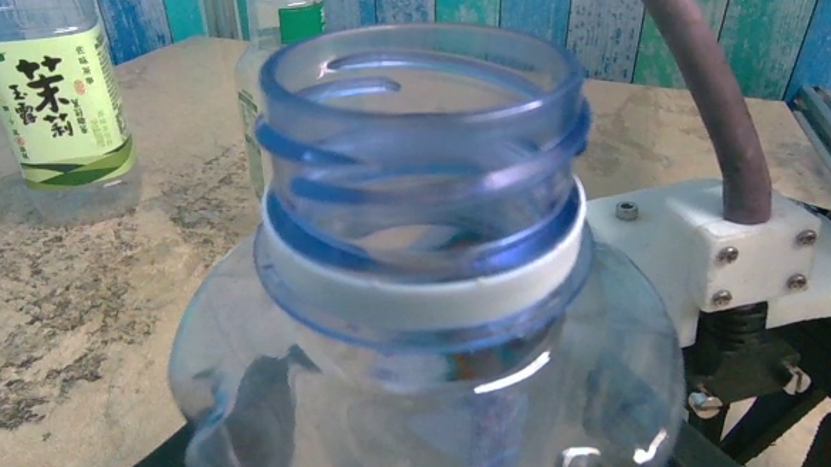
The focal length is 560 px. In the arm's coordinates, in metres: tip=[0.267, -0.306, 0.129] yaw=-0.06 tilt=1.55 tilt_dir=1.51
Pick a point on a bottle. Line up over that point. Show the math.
Bottle: at (41, 51)
Spot straight below the gripper: below the picture
Offset right in the picture ≈ -0.209 m
Offset up in the picture ≈ 0.220 m
Picture right, in the arm's axes = (cos(yaw), sin(yaw)) = (cos(-0.06), sin(-0.06)) = (0.998, -0.060)
Picture up, in the arm's axes = (-sin(yaw), cos(yaw)) = (0.060, 0.998)
Move = offset right × picture right + offset up × picture up = -0.209 × (0.998, -0.060) + 0.220 × (0.060, 0.998) = (-0.195, 0.232) m
Goal = tip + move = (0.267, -0.306) + (-0.195, 0.232) = (0.072, -0.074) m
Distance to move = √((-0.195)² + 0.232²) = 0.303 m
Lined up before moving (within 0.02 m)? 0.303 ≥ 0.02, so no
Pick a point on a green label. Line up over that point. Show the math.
Green label: at (54, 94)
Spot straight below the gripper: below the picture
Offset right in the picture ≈ -0.211 m
Offset up in the picture ≈ 0.220 m
Picture right, in the arm's axes = (cos(yaw), sin(yaw)) = (cos(-0.06), sin(-0.06)) = (0.998, -0.060)
Picture up, in the arm's axes = (-sin(yaw), cos(yaw)) = (0.060, 0.998)
Move = offset right × picture right + offset up × picture up = -0.211 × (0.998, -0.060) + 0.220 × (0.060, 0.998) = (-0.197, 0.232) m
Goal = tip + move = (0.267, -0.306) + (-0.197, 0.232) = (0.070, -0.074) m
Distance to move = √((-0.197)² + 0.232²) = 0.304 m
Lined up before moving (within 0.02 m)? 0.304 ≥ 0.02, so no
